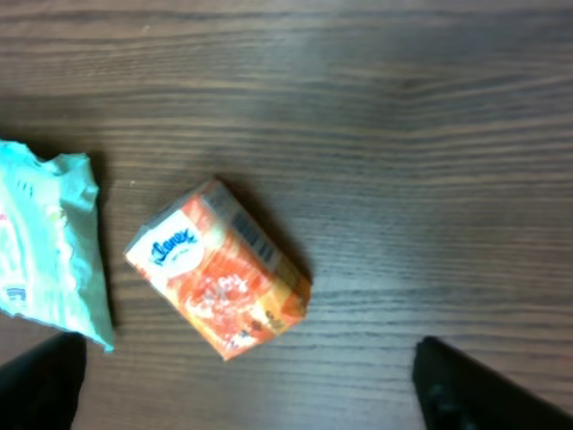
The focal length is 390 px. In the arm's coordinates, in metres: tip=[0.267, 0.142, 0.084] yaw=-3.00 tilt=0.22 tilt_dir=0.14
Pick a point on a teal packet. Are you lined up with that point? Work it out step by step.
Teal packet: pixel (30, 195)
Going straight down, the gripper lands at: (297, 207)
Error right in the picture ≈ -0.117 m
Error up in the picture ≈ 0.006 m
Picture right, in the arm's axes = (cos(yaw), sin(yaw)) = (cos(-3.00), sin(-3.00)) = (-0.990, -0.141)
Picture up, in the arm's axes = (-sin(yaw), cos(yaw)) = (0.141, -0.990)
Move = error right × picture right + error up × picture up = -0.117 × (-0.990, -0.141) + 0.006 × (0.141, -0.990) = (0.117, 0.011) m
Target = tip + move = (0.267, 0.142) + (0.117, 0.011) = (0.384, 0.153) m
Distance to move = √(0.117² + 0.011²) = 0.118 m
Lined up (within 0.02 m)? 0.118 ≥ 0.02, so no
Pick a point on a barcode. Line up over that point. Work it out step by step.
Barcode: pixel (245, 226)
Going straight down, the gripper lands at: (297, 207)
Error right in the picture ≈ -0.021 m
Error up in the picture ≈ -0.005 m
Picture right, in the arm's axes = (cos(yaw), sin(yaw)) = (cos(-3.00), sin(-3.00)) = (-0.990, -0.141)
Picture up, in the arm's axes = (-sin(yaw), cos(yaw)) = (0.141, -0.990)
Move = error right × picture right + error up × picture up = -0.021 × (-0.990, -0.141) + (-0.005) × (0.141, -0.990) = (0.020, 0.008) m
Target = tip + move = (0.267, 0.142) + (0.020, 0.008) = (0.287, 0.150) m
Distance to move = √(0.020² + 0.008²) = 0.022 m
Lined up before moving (within 0.02 m)? 0.022 ≥ 0.02, so no
